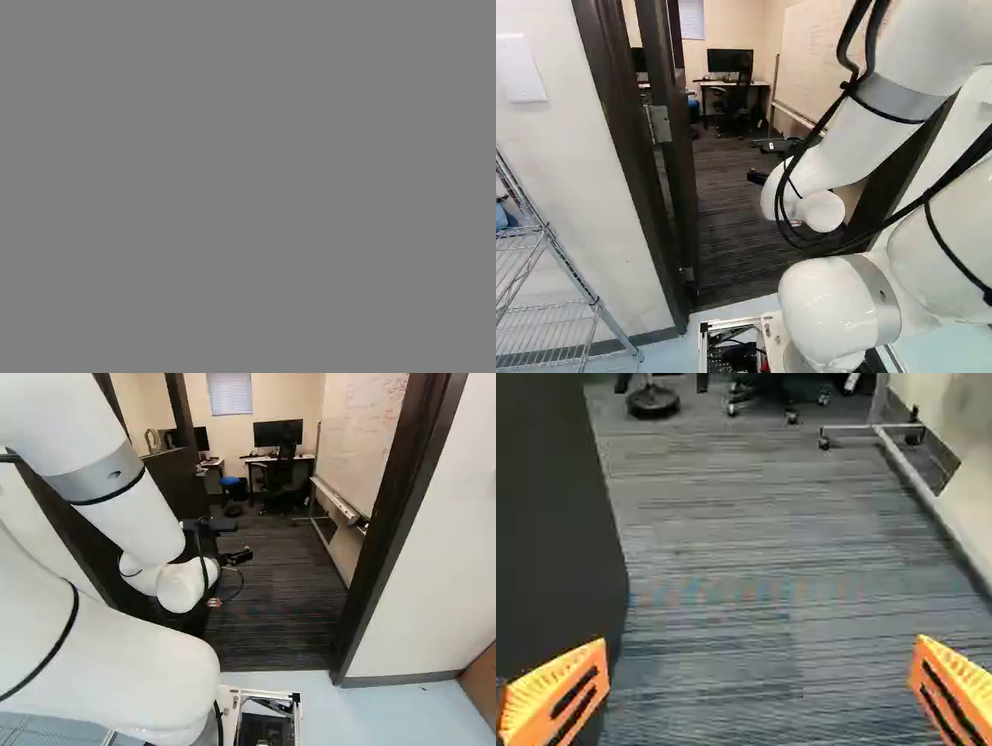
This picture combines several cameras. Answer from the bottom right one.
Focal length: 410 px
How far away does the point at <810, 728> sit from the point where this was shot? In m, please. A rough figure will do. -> 1.04
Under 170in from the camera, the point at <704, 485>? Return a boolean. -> true
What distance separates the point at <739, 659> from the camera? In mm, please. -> 1192
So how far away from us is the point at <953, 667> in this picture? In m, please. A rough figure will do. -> 0.15
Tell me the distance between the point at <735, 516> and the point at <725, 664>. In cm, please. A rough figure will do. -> 72
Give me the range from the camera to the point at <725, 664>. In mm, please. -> 1179
